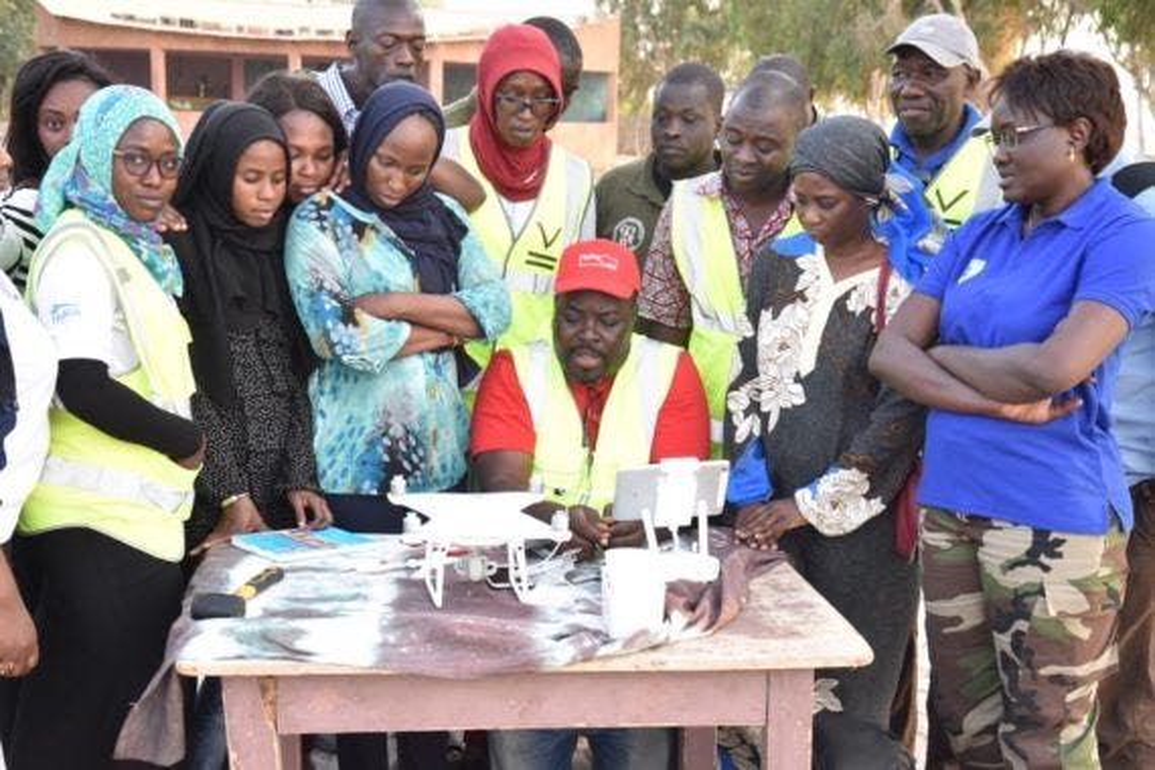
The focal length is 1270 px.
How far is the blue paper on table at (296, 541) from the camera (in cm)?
316.6
